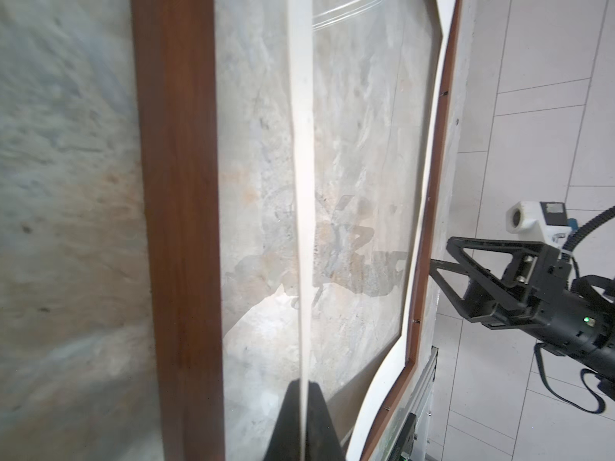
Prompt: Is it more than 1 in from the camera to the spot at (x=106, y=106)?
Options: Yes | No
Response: Yes

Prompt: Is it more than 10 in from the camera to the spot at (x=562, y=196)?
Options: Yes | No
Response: Yes

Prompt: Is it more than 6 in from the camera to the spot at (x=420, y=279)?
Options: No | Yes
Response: Yes

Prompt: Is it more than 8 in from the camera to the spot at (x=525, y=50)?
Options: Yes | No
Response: Yes

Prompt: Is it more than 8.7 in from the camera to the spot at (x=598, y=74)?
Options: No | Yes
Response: Yes

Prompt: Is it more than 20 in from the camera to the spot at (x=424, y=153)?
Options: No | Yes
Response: No

